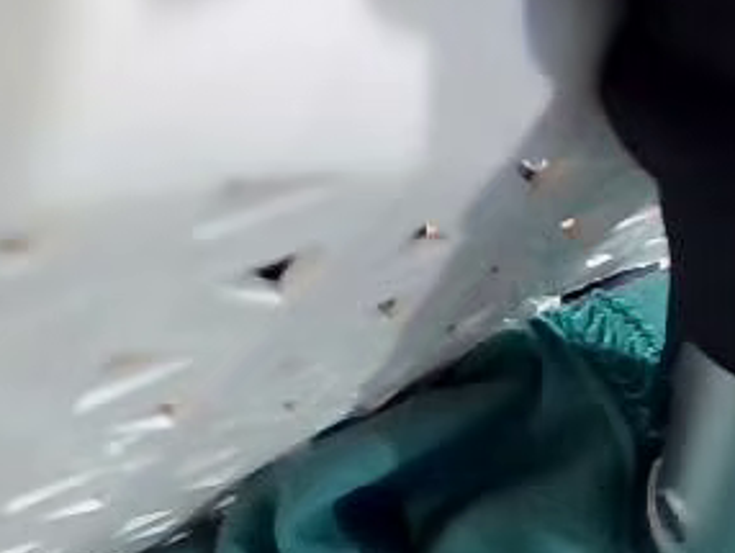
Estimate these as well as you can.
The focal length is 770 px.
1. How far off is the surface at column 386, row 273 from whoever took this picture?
7.2 cm
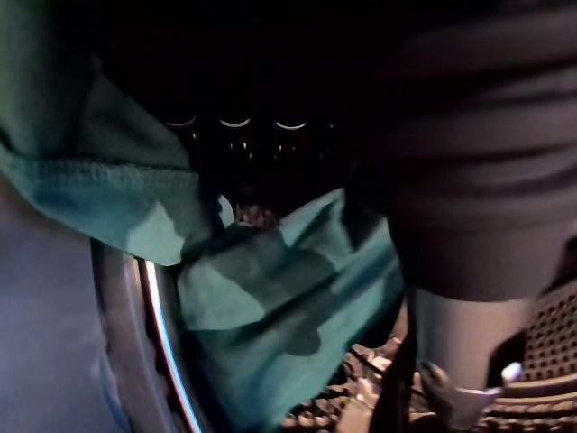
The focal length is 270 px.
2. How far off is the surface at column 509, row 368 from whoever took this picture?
8.2 cm
